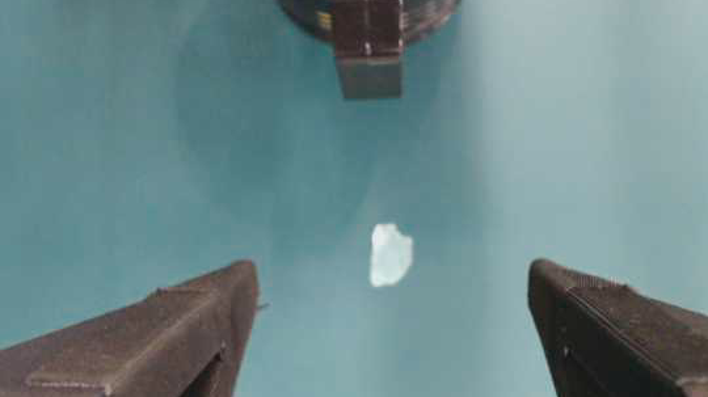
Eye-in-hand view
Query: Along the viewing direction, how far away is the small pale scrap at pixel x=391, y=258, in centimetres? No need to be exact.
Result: about 24 centimetres
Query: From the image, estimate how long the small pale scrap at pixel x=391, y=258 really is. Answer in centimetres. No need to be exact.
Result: about 2 centimetres
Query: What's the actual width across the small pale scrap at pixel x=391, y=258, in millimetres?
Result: about 12 millimetres
